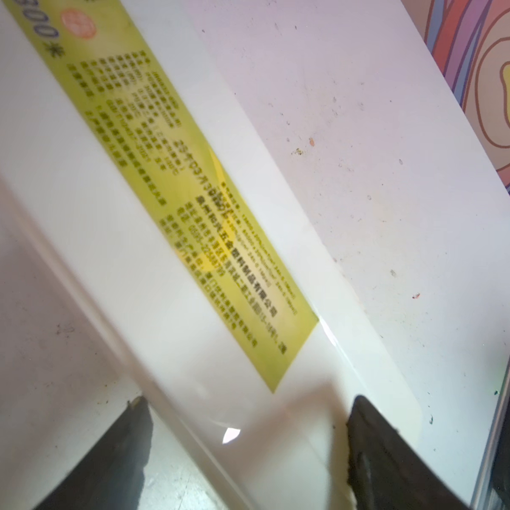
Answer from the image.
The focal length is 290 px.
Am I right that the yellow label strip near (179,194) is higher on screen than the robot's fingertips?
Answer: yes
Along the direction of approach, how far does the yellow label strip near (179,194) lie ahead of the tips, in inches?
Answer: 0.9
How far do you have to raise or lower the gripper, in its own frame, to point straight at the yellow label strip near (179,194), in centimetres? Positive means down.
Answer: -6.3
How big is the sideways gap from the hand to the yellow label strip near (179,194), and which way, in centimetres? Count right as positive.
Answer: -2.0
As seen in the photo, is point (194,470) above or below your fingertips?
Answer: below
